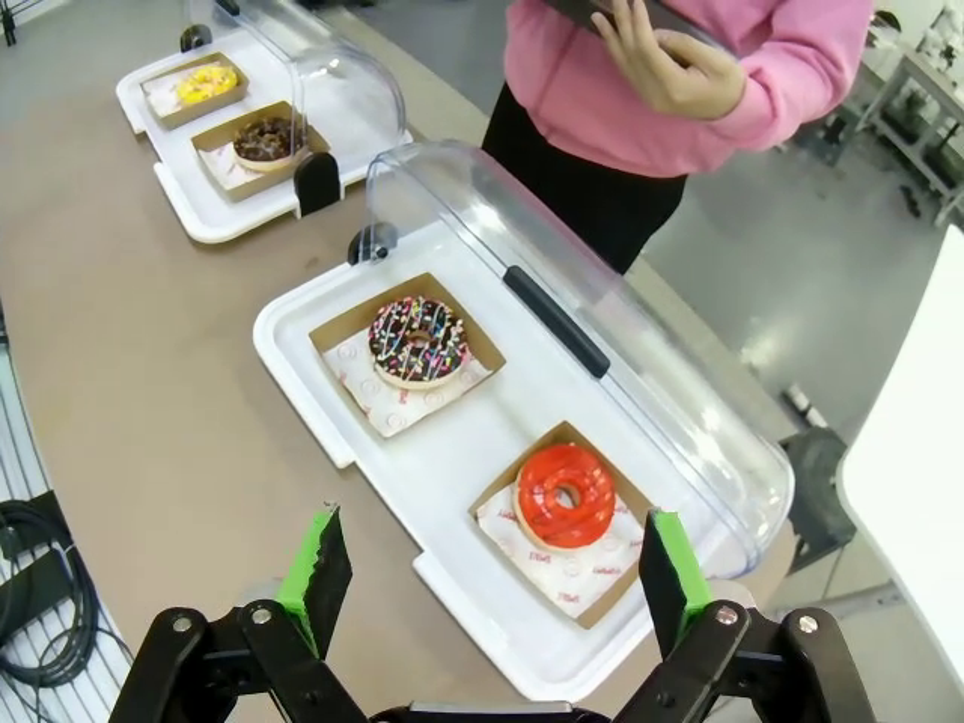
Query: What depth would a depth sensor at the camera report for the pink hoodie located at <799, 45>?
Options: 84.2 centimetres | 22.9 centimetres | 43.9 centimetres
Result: 43.9 centimetres
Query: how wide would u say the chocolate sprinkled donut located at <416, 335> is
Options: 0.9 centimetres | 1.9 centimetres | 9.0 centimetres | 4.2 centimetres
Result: 9.0 centimetres
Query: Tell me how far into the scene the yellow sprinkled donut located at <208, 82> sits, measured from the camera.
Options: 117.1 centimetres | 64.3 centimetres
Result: 64.3 centimetres
